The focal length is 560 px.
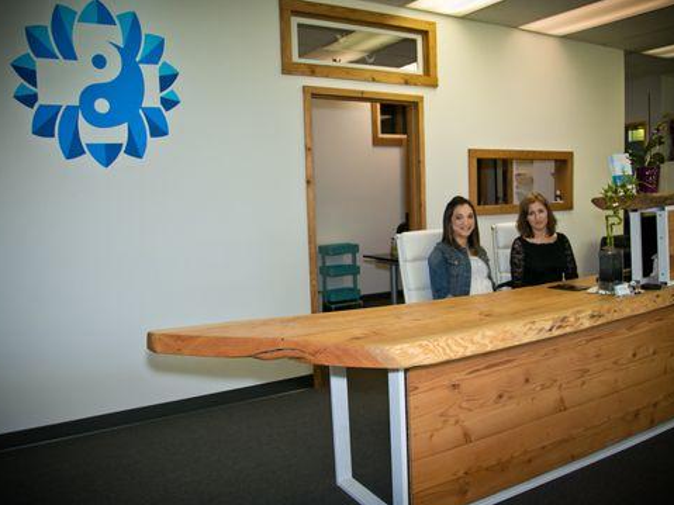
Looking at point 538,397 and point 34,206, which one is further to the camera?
point 34,206

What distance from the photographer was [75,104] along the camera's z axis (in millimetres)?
3175

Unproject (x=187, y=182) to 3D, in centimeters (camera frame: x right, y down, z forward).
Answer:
(-94, -44, 351)

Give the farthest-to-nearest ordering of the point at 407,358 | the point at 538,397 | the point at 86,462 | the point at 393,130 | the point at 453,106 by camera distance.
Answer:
the point at 393,130, the point at 453,106, the point at 86,462, the point at 538,397, the point at 407,358

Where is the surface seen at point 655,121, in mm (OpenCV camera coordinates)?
(4145, -1706, 7283)

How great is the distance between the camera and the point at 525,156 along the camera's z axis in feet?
16.7

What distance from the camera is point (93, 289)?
10.7 feet

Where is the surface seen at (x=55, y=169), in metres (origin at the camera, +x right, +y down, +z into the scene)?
(-1.59, -0.47, 3.15)

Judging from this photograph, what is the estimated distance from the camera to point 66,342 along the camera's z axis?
10.5 ft

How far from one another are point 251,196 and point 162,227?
0.61 meters

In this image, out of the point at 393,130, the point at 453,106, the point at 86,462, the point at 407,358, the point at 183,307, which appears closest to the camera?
the point at 407,358

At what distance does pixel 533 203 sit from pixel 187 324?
2290 mm

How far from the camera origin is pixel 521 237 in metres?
3.50

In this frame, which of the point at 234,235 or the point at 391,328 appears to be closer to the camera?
the point at 391,328

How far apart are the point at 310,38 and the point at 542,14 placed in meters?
1.96

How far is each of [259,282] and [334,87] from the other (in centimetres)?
148

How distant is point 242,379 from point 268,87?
1961 millimetres

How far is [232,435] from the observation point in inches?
125

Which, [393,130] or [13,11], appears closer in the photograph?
[13,11]

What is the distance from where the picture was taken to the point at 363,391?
3.80 metres

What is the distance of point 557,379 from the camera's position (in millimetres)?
2368

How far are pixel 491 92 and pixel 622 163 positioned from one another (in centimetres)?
244

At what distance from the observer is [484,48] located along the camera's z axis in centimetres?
476
